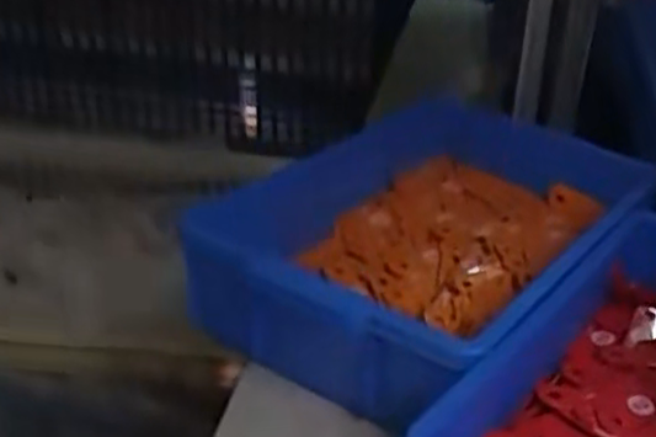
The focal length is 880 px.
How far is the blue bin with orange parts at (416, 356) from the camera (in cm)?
71.4
